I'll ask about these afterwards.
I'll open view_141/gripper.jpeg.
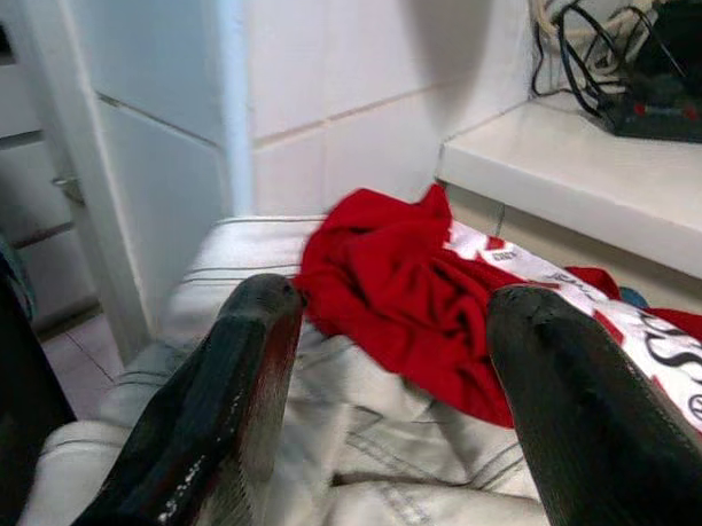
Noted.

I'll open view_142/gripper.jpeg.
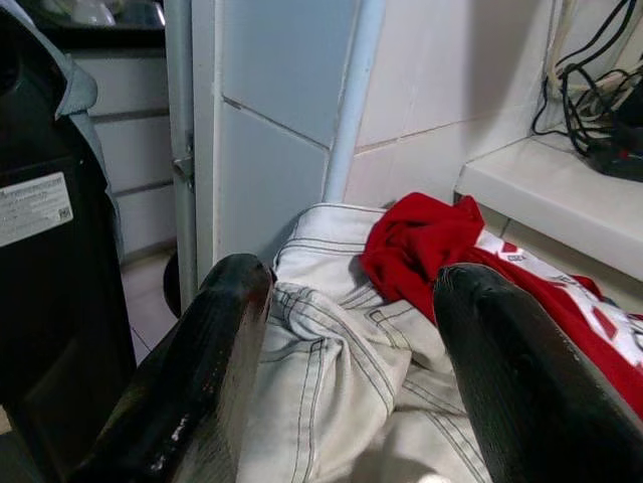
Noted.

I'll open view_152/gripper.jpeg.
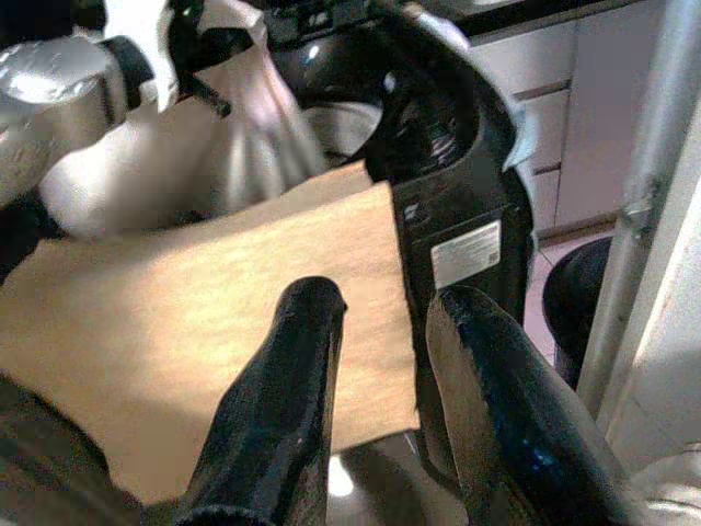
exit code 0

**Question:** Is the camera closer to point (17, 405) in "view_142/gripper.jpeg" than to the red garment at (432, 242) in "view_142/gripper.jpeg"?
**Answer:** no

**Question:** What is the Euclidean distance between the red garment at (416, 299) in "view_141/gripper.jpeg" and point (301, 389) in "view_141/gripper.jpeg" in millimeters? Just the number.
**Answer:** 71

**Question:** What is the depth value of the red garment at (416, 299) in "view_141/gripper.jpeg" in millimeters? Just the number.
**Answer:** 232

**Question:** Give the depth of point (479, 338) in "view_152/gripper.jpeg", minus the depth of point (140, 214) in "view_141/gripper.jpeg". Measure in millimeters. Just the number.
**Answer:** -258

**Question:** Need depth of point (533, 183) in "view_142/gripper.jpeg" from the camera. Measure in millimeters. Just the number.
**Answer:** 448

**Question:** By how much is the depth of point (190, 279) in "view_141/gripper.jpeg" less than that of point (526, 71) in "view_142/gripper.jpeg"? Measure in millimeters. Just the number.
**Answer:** 205

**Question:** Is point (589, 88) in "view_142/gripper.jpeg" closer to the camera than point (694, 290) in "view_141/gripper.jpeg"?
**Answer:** no

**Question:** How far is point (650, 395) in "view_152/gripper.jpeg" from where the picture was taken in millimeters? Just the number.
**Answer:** 416

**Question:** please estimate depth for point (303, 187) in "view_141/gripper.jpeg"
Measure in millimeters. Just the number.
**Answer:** 287

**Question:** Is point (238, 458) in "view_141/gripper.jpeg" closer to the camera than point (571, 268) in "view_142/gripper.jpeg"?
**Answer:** yes

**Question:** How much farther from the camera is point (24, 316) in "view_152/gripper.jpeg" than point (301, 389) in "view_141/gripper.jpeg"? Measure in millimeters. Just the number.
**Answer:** 139

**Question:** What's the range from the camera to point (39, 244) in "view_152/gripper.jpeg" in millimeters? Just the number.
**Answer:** 396

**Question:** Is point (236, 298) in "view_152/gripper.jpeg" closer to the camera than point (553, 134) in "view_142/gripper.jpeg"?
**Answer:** yes

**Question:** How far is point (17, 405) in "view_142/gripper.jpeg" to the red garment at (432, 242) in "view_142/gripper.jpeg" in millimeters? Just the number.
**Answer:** 448

